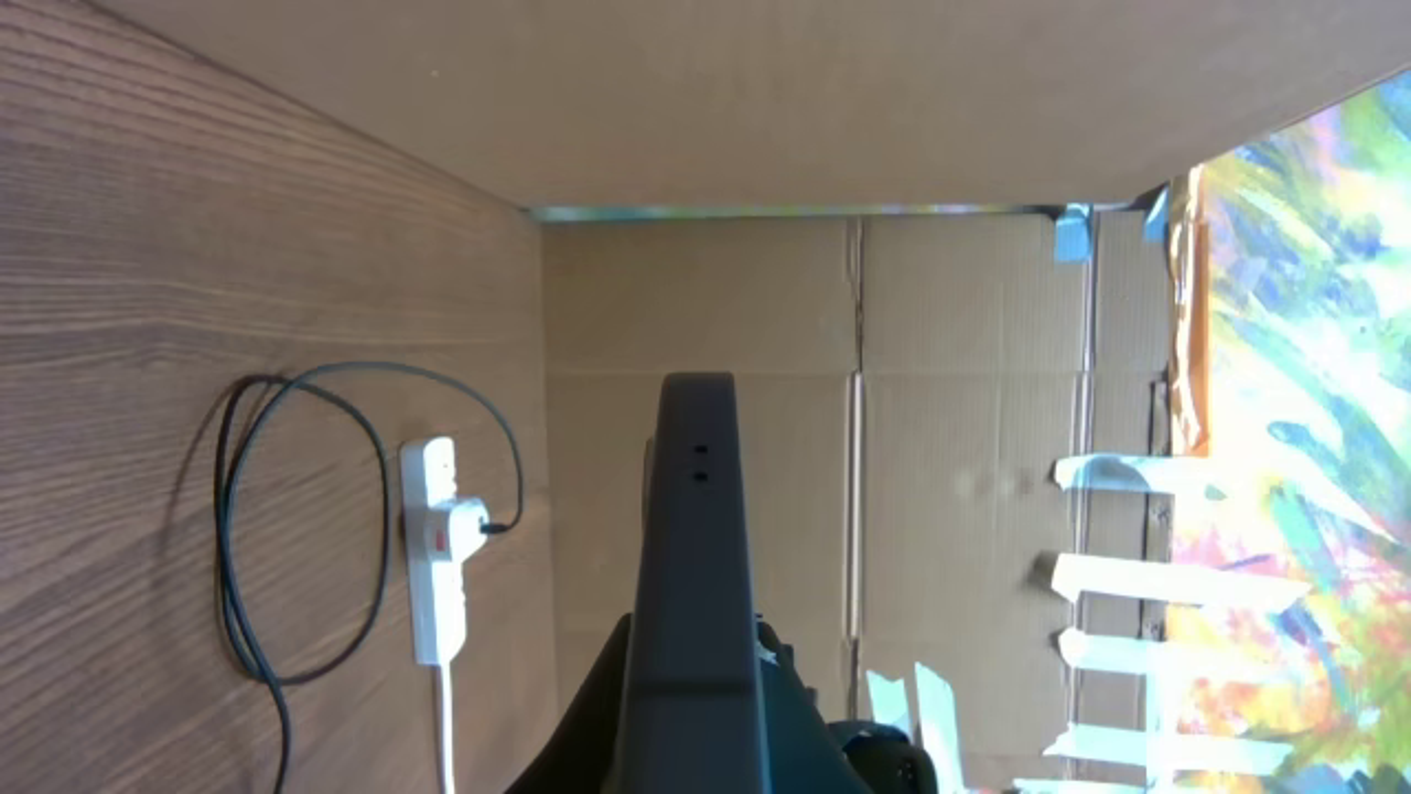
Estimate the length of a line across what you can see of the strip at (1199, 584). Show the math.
Real size ≈ 33.3 cm
Opposite edges: (1052, 576), (1308, 590)
Apparent size = √((1308 - 1052)² + (590 - 576)²) = 256 px
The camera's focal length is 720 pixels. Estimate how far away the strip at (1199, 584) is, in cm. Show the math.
Distance = focal length · real size / apparent size = 720 · 33.3 / 256 = 93.7 cm
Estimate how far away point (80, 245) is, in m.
0.336
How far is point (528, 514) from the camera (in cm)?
94.0
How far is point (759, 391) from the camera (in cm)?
99.2
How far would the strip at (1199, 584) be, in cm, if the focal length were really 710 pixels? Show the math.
Distance = focal length · real size / apparent size = 710 · 33.3 / 256 = 92.4 cm
